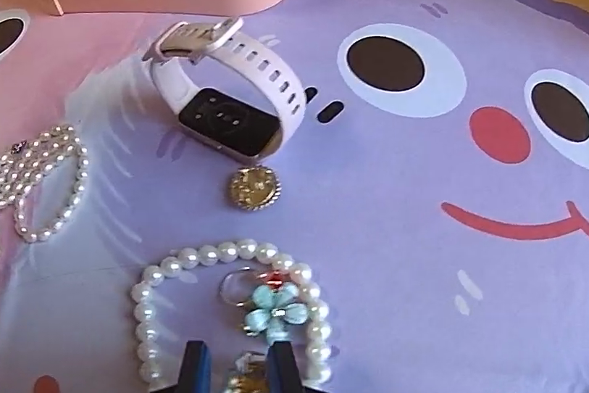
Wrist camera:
Locate the stiff silicone-strapped watch and estimate the distance from the camera (centimeters).
Answer: (229, 95), 20.2 centimetres
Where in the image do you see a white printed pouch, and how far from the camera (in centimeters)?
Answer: I can't find the white printed pouch in this picture.
